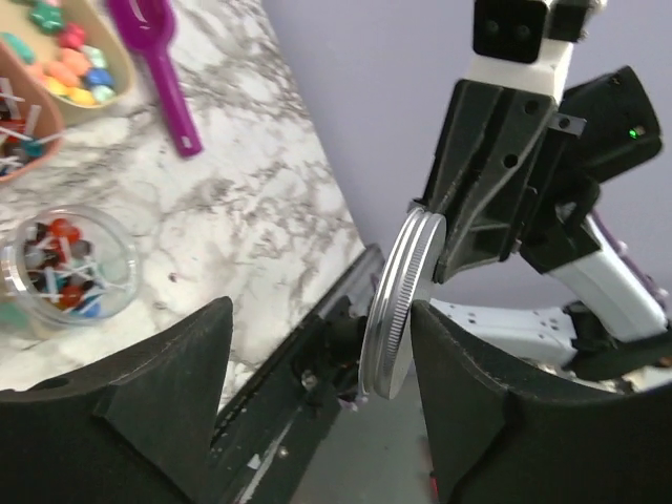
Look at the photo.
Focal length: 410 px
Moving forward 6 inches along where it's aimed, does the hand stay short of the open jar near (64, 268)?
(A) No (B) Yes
A

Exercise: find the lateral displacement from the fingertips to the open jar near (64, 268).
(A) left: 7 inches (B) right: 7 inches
A

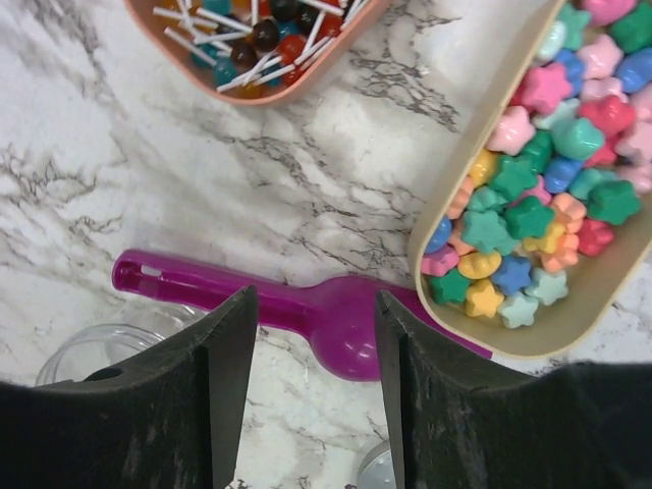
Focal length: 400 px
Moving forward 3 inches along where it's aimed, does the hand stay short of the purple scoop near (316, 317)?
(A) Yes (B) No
B

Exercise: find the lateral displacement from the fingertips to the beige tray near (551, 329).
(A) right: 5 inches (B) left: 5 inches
A

